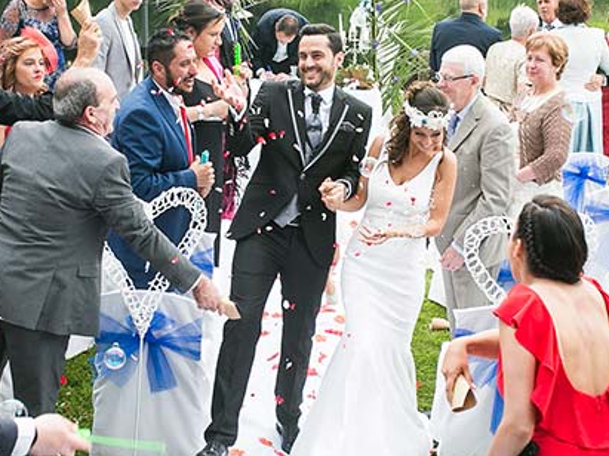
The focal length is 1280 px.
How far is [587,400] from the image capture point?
13.0 ft

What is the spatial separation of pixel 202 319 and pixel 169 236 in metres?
0.55

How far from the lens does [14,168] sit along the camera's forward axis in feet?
19.7

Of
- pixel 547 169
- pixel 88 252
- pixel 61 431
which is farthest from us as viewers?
pixel 547 169

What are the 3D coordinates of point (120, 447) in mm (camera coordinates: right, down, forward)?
(-992, 1190, 6914)

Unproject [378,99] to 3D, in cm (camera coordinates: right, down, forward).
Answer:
(73, -125, 1247)

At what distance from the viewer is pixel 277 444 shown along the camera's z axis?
727 cm

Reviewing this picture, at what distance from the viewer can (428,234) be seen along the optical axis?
6.64 meters

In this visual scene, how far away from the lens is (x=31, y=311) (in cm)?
593

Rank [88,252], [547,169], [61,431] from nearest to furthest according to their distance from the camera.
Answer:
[61,431] < [88,252] < [547,169]

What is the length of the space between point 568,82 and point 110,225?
235 inches

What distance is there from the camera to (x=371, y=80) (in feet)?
40.2

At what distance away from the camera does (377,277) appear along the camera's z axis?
6.70 m

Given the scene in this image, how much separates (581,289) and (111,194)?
8.42ft

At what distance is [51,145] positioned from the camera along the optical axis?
19.5 feet

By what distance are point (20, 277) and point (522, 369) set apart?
2.80 meters

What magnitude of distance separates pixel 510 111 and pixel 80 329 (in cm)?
487

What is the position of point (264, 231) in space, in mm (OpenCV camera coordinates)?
(-215, 21, 6902)

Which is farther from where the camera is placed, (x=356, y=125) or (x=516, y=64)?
(x=516, y=64)

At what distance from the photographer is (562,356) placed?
395 centimetres

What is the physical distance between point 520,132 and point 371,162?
1726 mm

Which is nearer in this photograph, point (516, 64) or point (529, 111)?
point (529, 111)

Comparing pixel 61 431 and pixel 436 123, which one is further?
pixel 436 123
